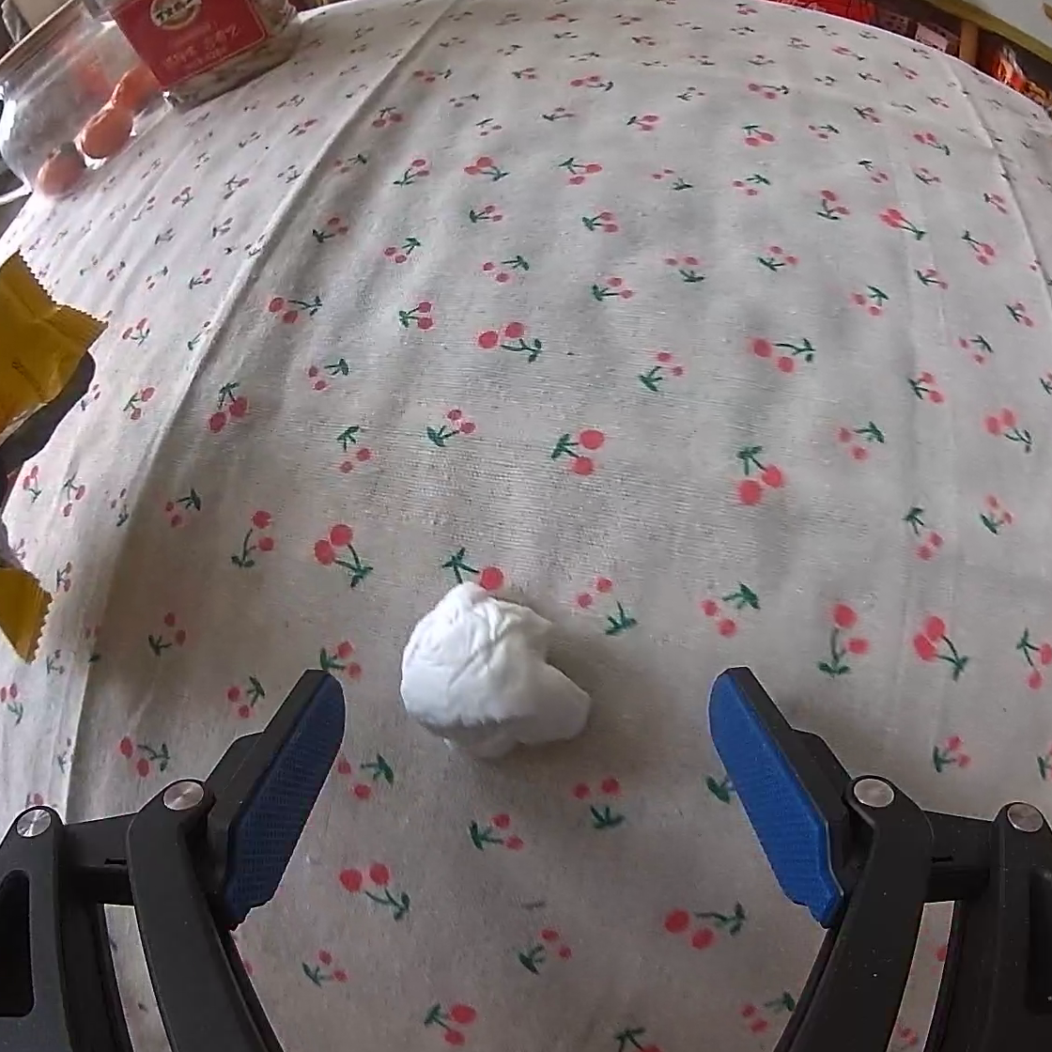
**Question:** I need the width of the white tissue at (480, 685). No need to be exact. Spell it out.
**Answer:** four centimetres

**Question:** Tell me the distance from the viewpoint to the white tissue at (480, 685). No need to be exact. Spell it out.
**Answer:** eleven centimetres

